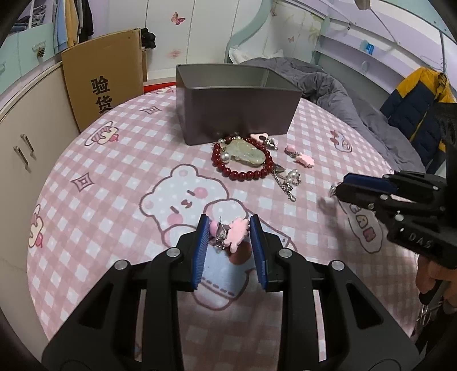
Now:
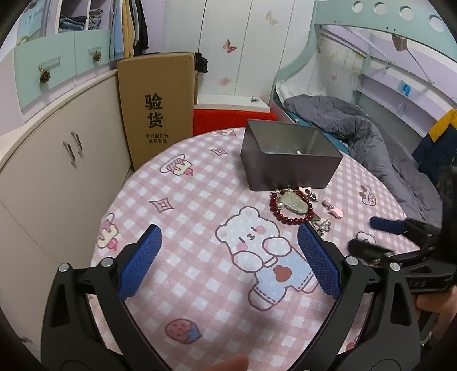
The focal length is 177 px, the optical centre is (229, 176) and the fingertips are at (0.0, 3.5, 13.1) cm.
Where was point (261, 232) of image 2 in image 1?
[201, 196]
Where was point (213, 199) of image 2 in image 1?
[138, 163]
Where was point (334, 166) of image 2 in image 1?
[293, 103]
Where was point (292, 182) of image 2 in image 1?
[241, 129]
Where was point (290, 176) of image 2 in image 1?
[237, 121]
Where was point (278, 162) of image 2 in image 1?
[216, 102]
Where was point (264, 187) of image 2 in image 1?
[203, 139]
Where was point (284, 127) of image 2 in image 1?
[228, 69]
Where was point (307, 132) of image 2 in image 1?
[257, 73]
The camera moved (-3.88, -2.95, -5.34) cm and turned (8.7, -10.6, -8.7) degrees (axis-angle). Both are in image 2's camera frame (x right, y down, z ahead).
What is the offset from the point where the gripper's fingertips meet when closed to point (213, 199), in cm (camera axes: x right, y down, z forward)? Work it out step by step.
Same point in image 1: (138, 163)
Lens distortion: too large to triangulate
Depth ≈ 23.2 cm
Right of the camera = (x - centre x) × depth / focal length = (213 - 229) × 23.2 / 177 = -2.1 cm
Down from the camera = (y - centre y) × depth / focal length = (199 - 176) × 23.2 / 177 = 3.0 cm
Offset = (right, down, depth) - fingertips = (-2.1, 3.0, 23.2) - (0.0, 3.5, 13.1) = (-2.1, -0.5, 10.1) cm
Between the fingers? no
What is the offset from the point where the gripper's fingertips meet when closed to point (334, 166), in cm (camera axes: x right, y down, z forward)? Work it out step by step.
Same point in image 1: (293, 103)
Lens distortion: too large to triangulate
Depth ≈ 24.0 cm
Right of the camera ≈ 16.2 cm
Down from the camera ≈ -1.6 cm
Offset = (right, down, depth) - fingertips = (16.2, -1.6, 24.0) - (0.0, 3.5, 13.1) = (16.2, -5.1, 10.9) cm
Between the fingers? no
